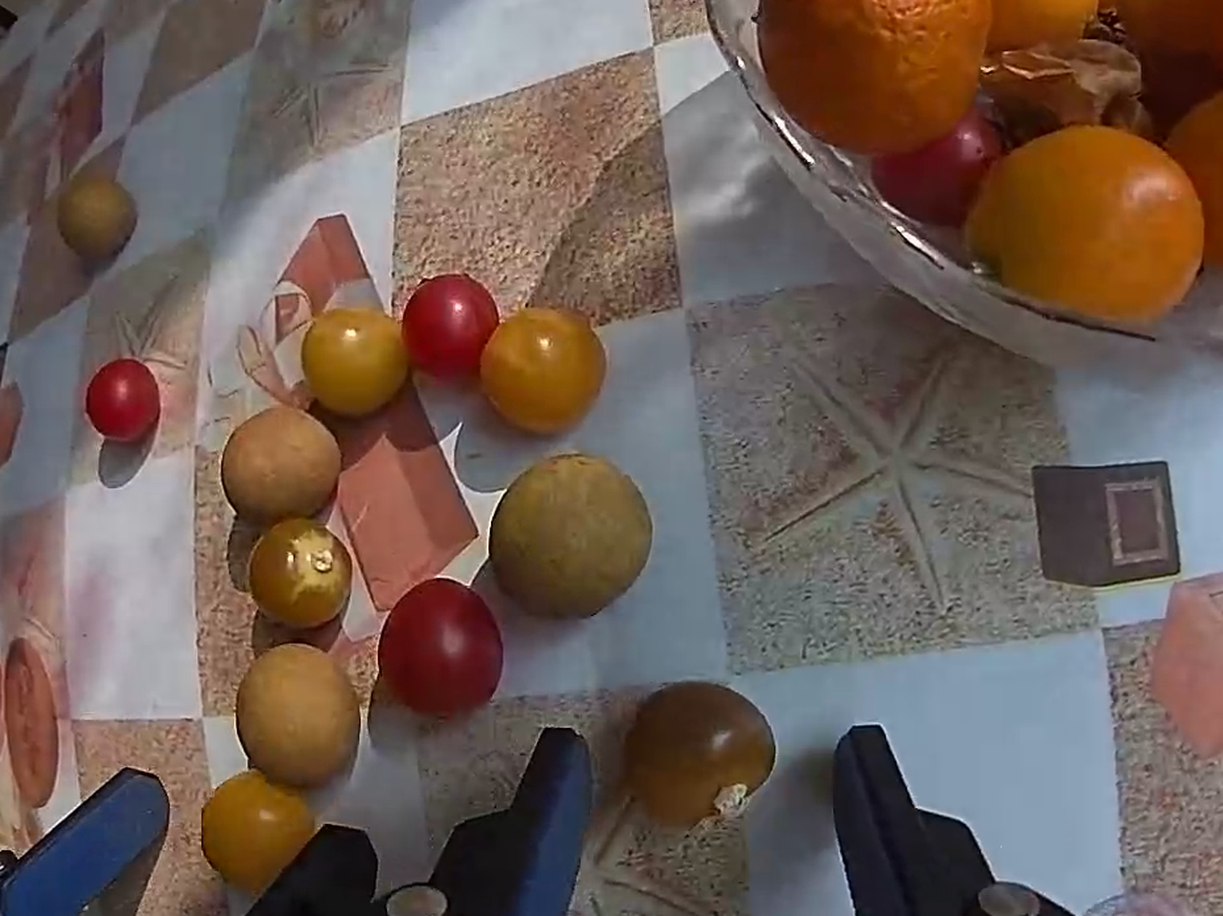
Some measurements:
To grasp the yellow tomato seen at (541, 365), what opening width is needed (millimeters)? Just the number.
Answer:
21
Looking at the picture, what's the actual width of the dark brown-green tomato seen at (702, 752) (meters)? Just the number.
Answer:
0.021
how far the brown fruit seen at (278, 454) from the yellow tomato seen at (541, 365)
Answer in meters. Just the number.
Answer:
0.057
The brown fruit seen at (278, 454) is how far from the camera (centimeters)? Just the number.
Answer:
13.9
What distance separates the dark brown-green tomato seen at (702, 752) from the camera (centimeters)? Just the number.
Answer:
11.4
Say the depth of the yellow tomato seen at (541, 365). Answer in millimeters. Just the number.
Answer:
130
